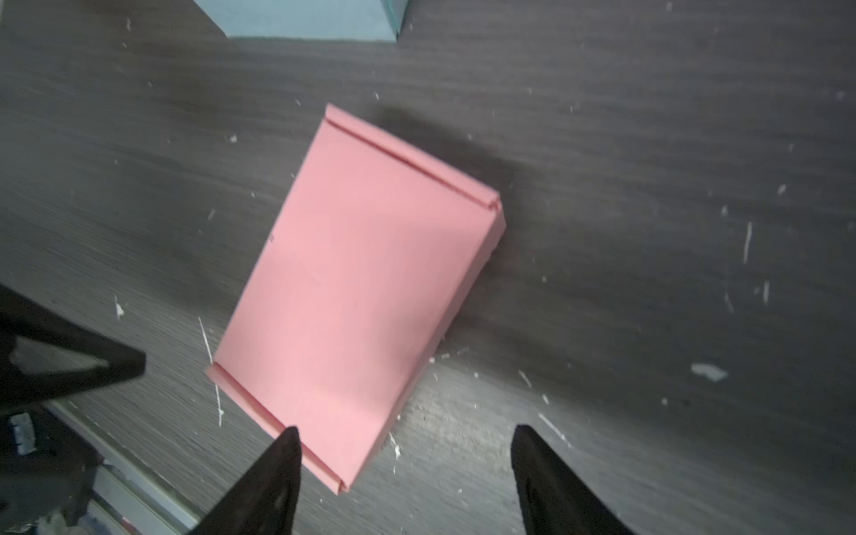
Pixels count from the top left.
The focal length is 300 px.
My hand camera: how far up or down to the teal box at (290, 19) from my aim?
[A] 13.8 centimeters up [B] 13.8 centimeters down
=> A
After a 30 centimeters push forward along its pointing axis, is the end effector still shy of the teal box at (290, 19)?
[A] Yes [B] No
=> B
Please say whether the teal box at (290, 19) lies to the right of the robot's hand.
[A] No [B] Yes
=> A
